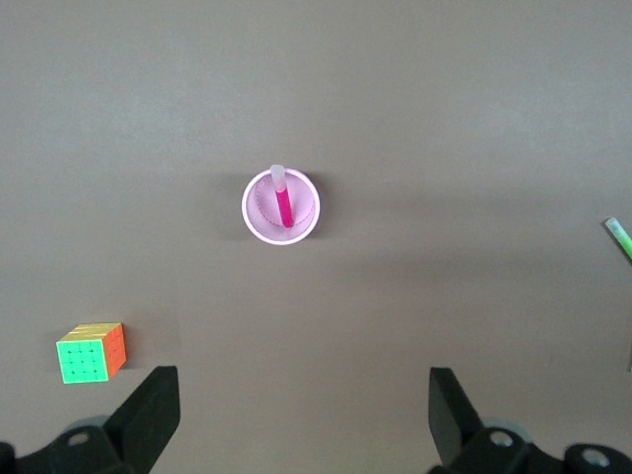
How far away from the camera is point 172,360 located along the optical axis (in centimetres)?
63.3

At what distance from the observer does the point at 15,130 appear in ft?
1.868

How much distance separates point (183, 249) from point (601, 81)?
2.044 feet

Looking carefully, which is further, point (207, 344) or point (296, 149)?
point (207, 344)

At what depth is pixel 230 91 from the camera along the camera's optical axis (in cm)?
56.3

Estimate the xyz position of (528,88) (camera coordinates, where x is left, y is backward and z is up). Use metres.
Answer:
(-0.289, -0.564, 0.202)

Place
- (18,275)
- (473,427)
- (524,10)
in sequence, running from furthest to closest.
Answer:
(18,275), (524,10), (473,427)

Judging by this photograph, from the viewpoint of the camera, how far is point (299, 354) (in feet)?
2.079

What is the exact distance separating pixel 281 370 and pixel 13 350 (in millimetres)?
387

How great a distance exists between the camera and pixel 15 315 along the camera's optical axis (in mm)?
617

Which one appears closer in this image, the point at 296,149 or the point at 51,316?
the point at 296,149

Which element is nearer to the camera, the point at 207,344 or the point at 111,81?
the point at 111,81

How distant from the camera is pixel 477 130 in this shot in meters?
0.575

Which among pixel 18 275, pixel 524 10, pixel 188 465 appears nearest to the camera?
pixel 524 10

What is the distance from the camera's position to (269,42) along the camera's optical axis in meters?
0.552

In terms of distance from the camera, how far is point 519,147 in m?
0.580

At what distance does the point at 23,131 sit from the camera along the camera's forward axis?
570 millimetres

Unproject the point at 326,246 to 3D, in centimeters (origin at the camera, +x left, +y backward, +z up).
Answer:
(-1.6, -60.4, -1.4)

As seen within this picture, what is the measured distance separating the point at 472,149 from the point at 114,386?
62.1 centimetres

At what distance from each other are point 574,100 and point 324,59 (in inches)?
13.67

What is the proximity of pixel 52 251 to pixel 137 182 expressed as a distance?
15.7cm

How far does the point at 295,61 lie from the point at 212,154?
16.5cm

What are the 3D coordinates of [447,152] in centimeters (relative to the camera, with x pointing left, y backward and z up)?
(-18.2, -58.0, 11.7)
